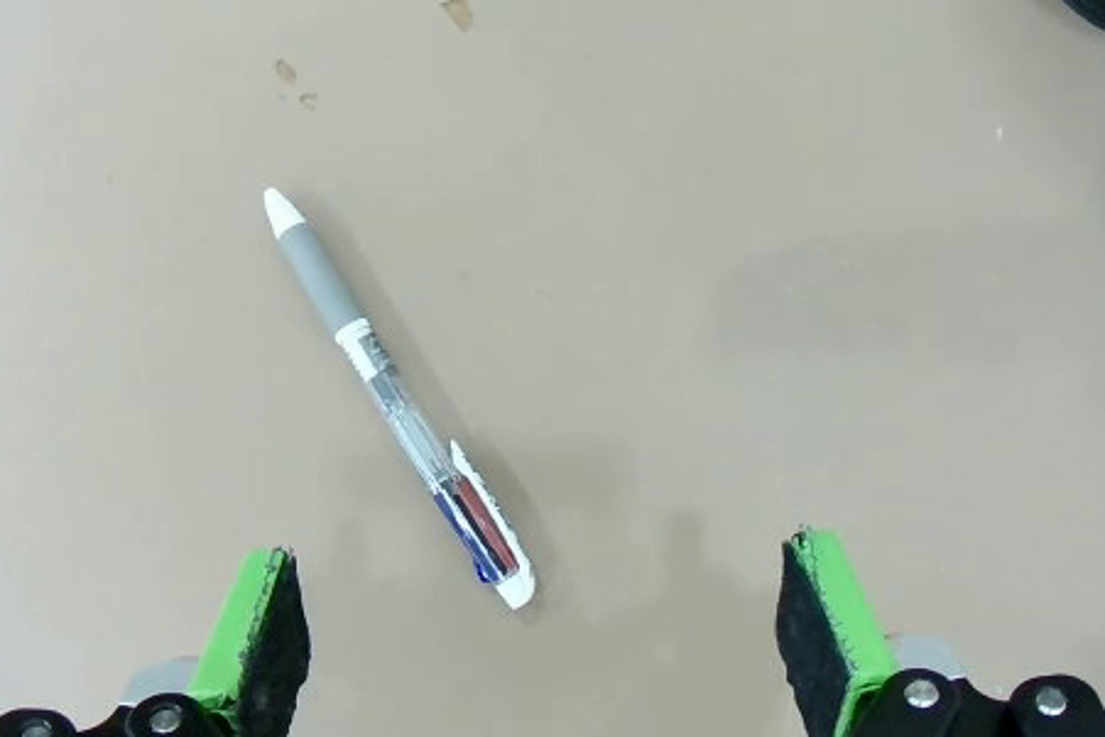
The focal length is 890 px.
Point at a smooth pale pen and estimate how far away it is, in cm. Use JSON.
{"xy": [454, 486], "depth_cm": 24.0}
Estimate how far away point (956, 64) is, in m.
0.24
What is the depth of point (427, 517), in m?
0.25
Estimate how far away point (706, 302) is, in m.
0.24
